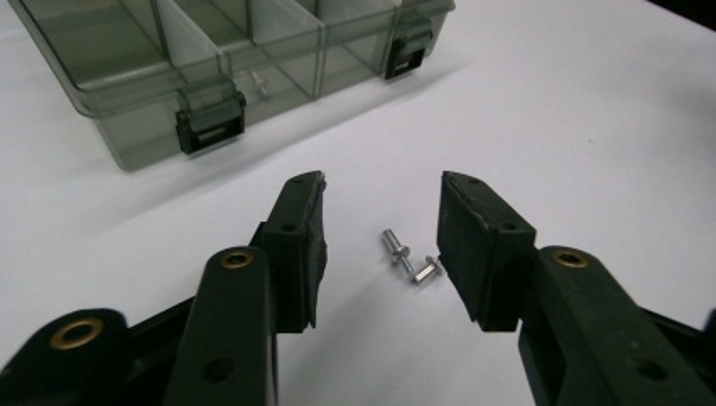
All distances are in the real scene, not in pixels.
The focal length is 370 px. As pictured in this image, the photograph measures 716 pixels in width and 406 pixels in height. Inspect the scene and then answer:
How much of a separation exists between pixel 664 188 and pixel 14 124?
0.321 meters

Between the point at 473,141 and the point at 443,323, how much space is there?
106 mm

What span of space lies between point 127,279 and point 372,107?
0.457 feet

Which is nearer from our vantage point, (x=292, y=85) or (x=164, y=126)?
(x=164, y=126)

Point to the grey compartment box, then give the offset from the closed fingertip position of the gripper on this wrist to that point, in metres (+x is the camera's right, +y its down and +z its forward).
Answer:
[228,68], offset (-0.060, -0.054, 0.029)

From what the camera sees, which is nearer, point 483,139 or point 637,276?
point 637,276

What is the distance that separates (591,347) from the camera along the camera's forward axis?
0.051 metres

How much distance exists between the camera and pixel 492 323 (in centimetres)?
8.3

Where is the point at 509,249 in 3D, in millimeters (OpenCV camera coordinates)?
(31, 10, 76)

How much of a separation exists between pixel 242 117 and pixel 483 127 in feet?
0.428

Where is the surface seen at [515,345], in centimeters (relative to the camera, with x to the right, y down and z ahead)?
(5.8, 5.2, 13.4)

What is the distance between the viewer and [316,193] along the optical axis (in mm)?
92

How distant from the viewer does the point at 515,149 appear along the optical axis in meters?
0.200

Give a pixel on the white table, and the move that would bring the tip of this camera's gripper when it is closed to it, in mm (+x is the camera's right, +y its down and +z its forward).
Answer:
[591, 109], offset (143, -64, 127)

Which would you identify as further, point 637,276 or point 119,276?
point 637,276

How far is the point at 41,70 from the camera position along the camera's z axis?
17.5cm

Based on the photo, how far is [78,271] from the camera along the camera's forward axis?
0.122m

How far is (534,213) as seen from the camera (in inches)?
6.86

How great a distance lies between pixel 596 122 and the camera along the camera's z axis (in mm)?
230
